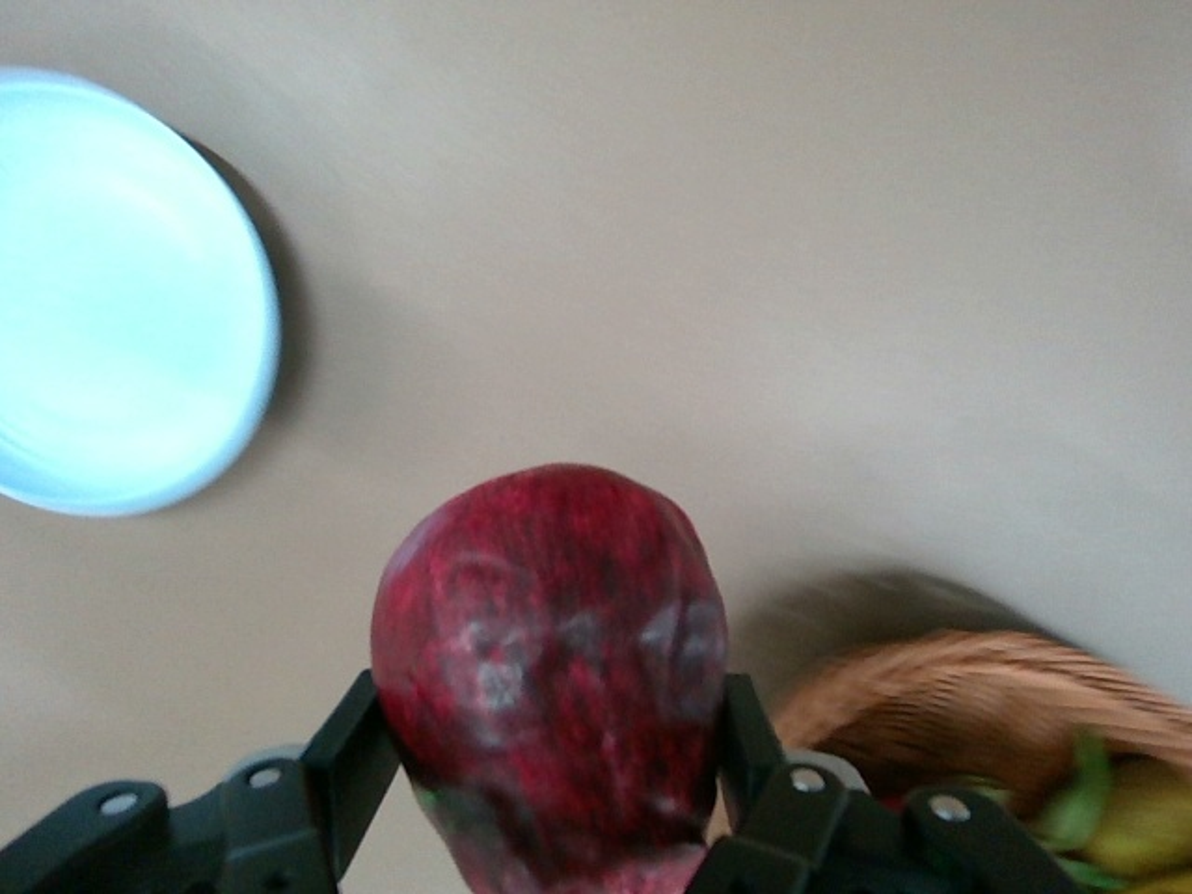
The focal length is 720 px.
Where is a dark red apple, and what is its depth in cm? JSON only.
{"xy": [548, 615], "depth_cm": 11.6}
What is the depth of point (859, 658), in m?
0.38
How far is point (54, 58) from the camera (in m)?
0.33
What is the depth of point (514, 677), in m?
0.11
